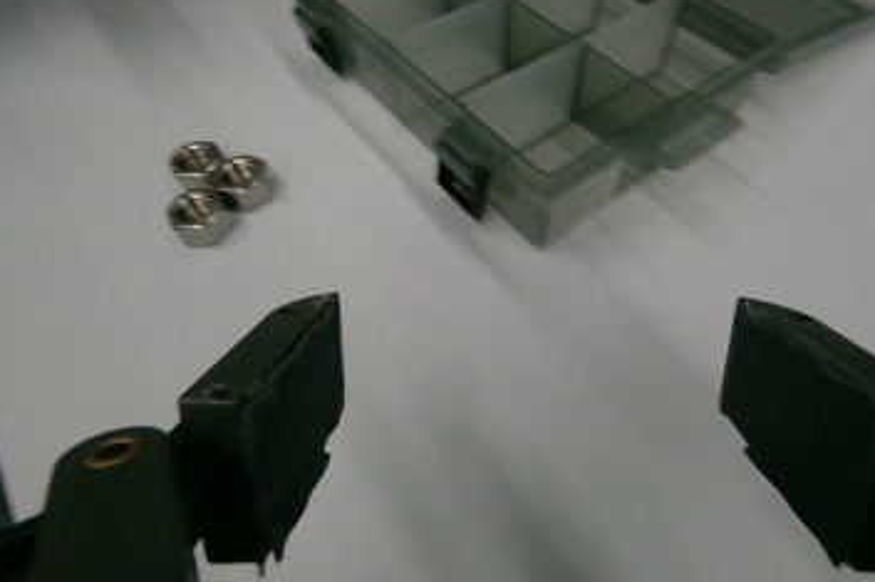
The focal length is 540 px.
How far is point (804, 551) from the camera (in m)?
0.152
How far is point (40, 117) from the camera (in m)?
0.262
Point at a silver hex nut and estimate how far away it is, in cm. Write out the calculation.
Position in the image: (197, 154)
Endpoints: (172, 168), (221, 161)
Size in the image = sqrt((221 - 172)^2 + (168 - 161)^2) = 49 px
Real size: about 2.1 cm
Distance = focal length * real size / size in the image = 540 * 2.1 / 49 = 23.1 cm
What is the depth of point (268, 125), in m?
0.253
